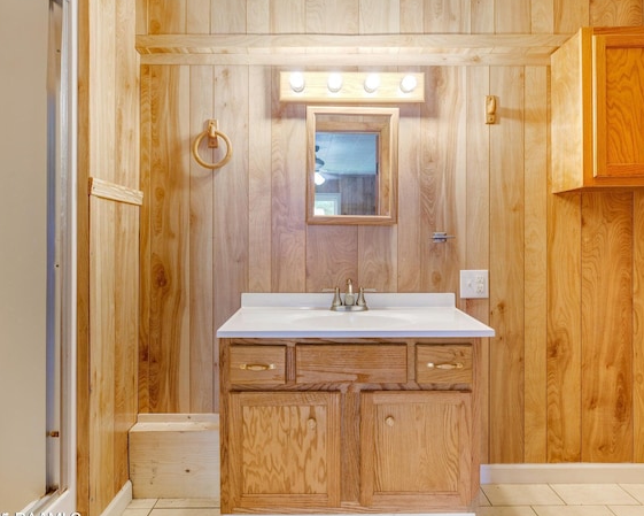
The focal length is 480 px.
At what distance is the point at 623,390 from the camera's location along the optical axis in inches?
81.1

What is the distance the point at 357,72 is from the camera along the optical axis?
6.74 feet

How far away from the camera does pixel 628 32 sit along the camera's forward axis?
5.83 ft

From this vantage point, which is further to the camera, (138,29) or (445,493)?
(138,29)

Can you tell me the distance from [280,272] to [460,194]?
0.86 m

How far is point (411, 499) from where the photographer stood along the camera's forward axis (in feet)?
5.40

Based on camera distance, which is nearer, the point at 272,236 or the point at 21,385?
the point at 21,385

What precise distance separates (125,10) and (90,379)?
57.8 inches

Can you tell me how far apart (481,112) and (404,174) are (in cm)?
43

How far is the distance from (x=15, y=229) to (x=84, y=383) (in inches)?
22.2

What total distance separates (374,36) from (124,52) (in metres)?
1.04

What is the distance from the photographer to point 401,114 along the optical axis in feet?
6.82

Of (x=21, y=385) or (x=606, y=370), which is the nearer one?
(x=21, y=385)

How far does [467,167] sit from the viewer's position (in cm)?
208

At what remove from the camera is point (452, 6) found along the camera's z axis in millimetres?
2057

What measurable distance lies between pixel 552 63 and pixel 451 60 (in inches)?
17.0

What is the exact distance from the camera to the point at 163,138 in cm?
209

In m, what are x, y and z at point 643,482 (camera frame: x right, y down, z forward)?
(1.39, 0.97, 2.06)

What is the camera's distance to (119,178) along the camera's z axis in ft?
6.18

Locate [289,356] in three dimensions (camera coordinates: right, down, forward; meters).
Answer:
(-0.11, 0.34, 1.63)

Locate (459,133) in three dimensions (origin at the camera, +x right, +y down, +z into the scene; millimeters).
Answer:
(605, -544, 2078)
